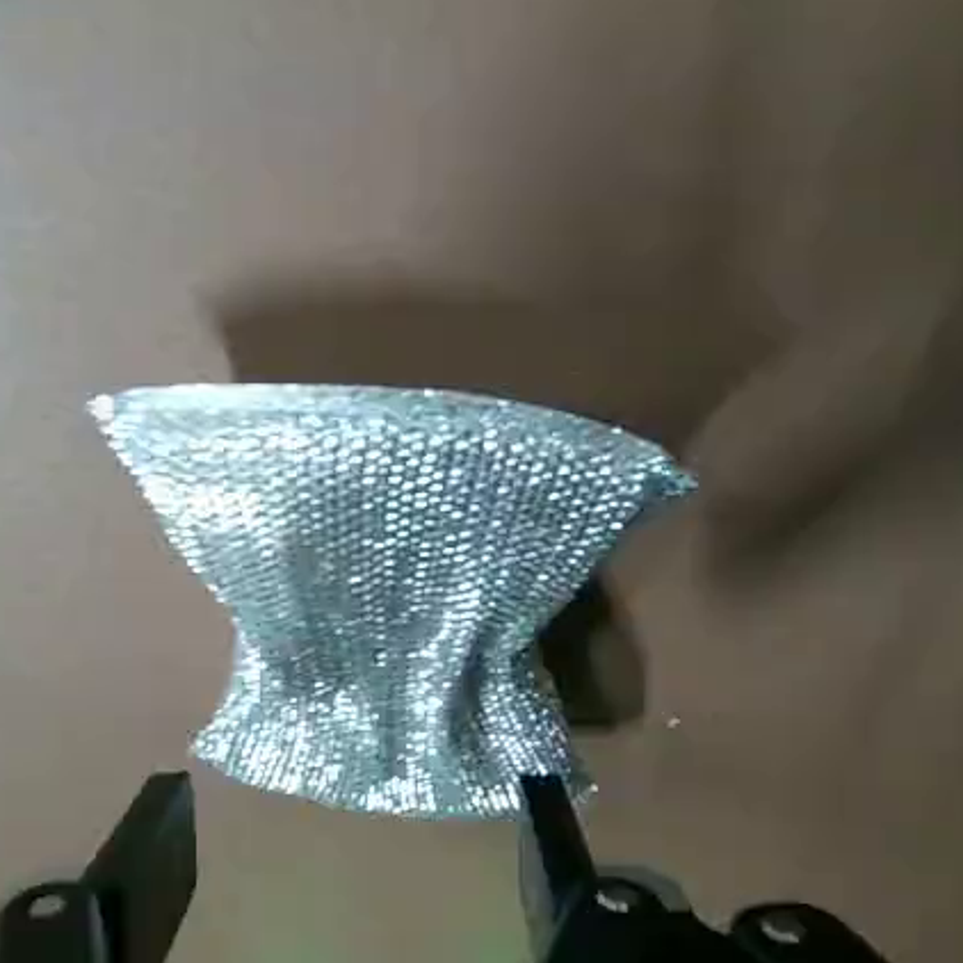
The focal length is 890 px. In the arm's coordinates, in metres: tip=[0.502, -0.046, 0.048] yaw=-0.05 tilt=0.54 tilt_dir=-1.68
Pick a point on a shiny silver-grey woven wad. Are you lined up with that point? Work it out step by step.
Shiny silver-grey woven wad: pixel (393, 596)
Where the gripper would land: (367, 735)
Error right in the picture ≈ 0.005 m
Error up in the picture ≈ 0.034 m
Picture right, in the arm's axes = (cos(yaw), sin(yaw)) = (cos(-0.05), sin(-0.05)) = (0.999, -0.050)
Picture up, in the arm's axes = (-sin(yaw), cos(yaw)) = (0.050, 0.999)
Move = error right * picture right + error up * picture up = 0.005 * (0.999, -0.050) + 0.034 * (0.050, 0.999) = (0.007, 0.034) m
New position = tip + move = (0.502, -0.046) + (0.007, 0.034) = (0.509, -0.012) m
Distance to move = sqrt(0.007^2 + 0.034^2) = 0.035 m
Lined up (within 0.02 m)? 0.035 >= 0.02, so no
